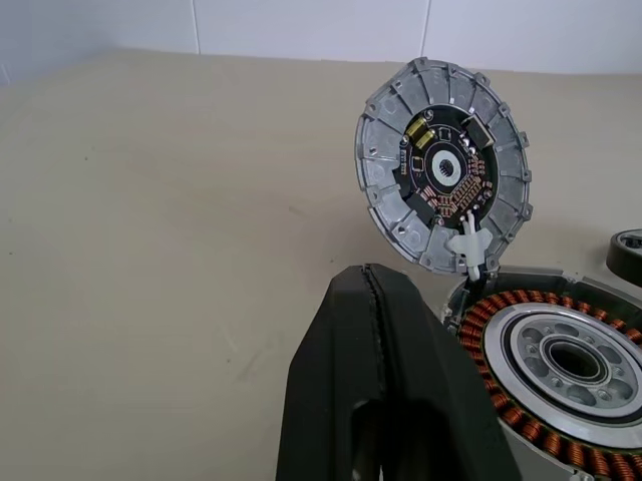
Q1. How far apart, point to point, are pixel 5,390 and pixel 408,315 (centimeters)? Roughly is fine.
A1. about 16 cm

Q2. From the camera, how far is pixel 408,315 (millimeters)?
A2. about 71 mm

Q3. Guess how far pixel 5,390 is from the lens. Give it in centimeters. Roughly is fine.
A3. about 14 cm

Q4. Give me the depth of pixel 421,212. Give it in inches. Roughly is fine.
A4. about 6 in

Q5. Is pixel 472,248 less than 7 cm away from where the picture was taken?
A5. no

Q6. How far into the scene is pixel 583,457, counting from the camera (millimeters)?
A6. about 109 mm

